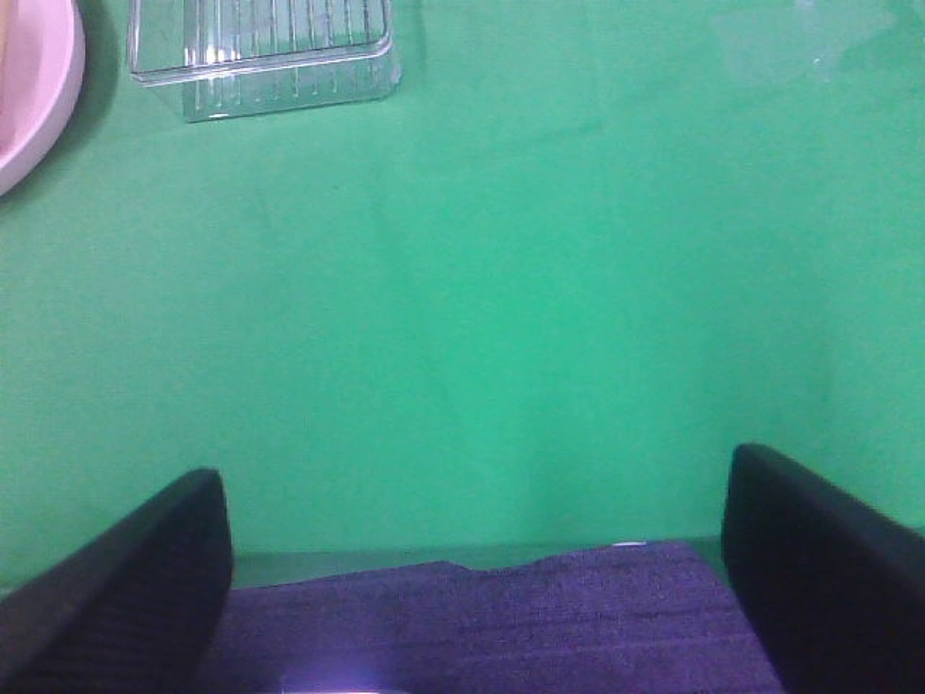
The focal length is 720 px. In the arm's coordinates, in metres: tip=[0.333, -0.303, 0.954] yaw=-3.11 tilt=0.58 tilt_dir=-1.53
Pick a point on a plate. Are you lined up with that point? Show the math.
Plate: pixel (44, 65)
Going straight down, the gripper lands at: (453, 488)
Error right in the image: about -0.232 m
Error up in the image: about 0.232 m
Image right, in the arm's axes = (cos(yaw), sin(yaw)) = (cos(-3.11), sin(-3.11)) = (-1.000, -0.032)
Image up, in the arm's axes = (-sin(yaw), cos(yaw)) = (0.032, -1.000)
Move = error right * image right + error up * image up = -0.232 * (-1.000, -0.032) + 0.232 * (0.032, -1.000) = (0.239, -0.225) m
New position = tip + move = (0.333, -0.303) + (0.239, -0.225) = (0.572, -0.528) m
Length of the move = sqrt(0.239^2 + (-0.225)^2) = 0.328 m
Lined up (within 0.02 m)? 0.328 >= 0.02, so no
